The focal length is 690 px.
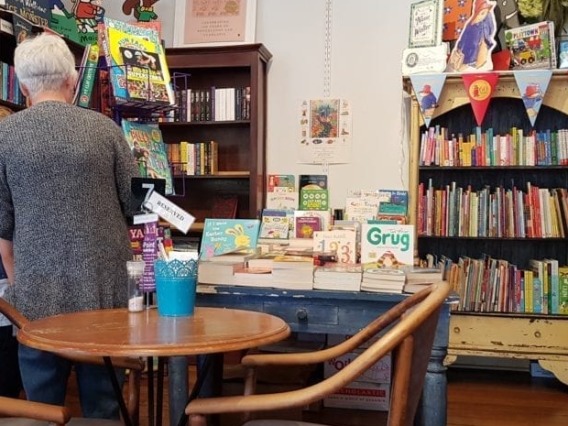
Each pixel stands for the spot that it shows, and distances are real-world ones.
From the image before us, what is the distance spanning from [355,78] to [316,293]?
2.58m

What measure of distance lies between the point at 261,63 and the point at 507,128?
1.59m

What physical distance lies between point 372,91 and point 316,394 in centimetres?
352

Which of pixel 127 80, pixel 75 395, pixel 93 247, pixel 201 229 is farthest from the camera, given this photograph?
pixel 201 229

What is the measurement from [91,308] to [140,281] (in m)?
0.18

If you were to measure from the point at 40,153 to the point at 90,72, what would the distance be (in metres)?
1.04

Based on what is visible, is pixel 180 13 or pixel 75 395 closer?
pixel 75 395

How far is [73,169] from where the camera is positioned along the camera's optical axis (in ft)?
6.07

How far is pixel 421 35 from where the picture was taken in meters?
4.15

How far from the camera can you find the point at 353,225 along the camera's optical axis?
274 cm

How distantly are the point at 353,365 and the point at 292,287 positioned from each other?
1050 mm

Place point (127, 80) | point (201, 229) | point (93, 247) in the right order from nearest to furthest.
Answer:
point (93, 247)
point (127, 80)
point (201, 229)

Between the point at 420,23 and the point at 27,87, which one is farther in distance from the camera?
the point at 420,23

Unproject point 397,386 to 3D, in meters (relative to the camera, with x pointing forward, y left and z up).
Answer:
(1.40, -0.23, -0.35)

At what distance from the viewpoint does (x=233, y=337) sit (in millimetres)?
1451

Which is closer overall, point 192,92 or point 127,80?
point 127,80

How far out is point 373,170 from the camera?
15.2ft

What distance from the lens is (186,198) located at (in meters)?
4.83

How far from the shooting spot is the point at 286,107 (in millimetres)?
4726

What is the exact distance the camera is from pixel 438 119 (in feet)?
14.8

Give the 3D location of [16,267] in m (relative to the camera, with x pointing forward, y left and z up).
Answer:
(1.90, 0.76, -0.15)

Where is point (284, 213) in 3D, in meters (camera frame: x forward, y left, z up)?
(2.99, 0.00, 0.00)

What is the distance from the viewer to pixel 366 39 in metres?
4.63
